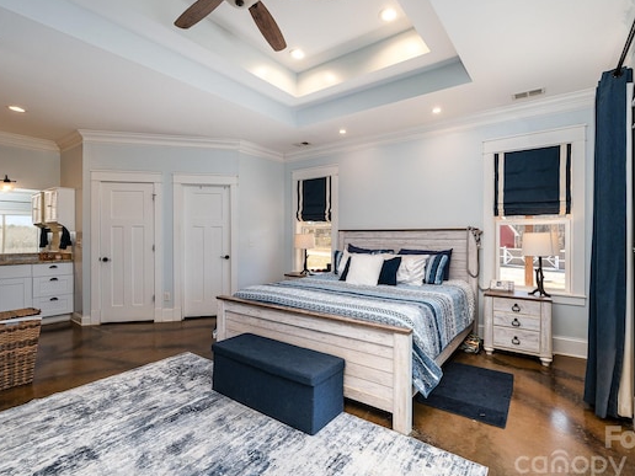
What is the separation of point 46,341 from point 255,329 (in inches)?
111

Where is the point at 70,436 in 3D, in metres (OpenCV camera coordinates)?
(-1.46, 1.18, 2.05)

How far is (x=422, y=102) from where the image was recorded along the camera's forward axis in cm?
338

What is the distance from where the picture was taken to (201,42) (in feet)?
9.37

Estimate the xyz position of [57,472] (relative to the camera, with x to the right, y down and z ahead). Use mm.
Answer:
(-1299, 1181, 1740)

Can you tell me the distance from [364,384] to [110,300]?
4048 mm

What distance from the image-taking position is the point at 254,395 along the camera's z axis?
2255 millimetres

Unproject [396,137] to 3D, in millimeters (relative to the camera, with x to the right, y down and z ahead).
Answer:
(1078, -1353, 4300)

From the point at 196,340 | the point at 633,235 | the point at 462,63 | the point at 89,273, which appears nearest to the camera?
the point at 633,235

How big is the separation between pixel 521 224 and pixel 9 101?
5641 millimetres

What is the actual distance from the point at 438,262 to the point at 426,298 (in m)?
1.01

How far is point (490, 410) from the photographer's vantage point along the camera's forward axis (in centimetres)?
219

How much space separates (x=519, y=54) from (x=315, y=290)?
2.58 meters

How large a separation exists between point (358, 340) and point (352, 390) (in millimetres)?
363

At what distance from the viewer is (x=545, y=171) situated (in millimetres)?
3260

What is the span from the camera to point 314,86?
3726mm

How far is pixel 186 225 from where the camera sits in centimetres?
494

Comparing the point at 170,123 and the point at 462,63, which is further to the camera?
the point at 170,123

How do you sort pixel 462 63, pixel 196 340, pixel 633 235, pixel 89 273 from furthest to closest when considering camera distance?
1. pixel 89 273
2. pixel 196 340
3. pixel 462 63
4. pixel 633 235

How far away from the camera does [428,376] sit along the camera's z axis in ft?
6.97

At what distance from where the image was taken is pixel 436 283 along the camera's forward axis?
3.43m

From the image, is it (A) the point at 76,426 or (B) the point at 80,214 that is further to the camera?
(B) the point at 80,214
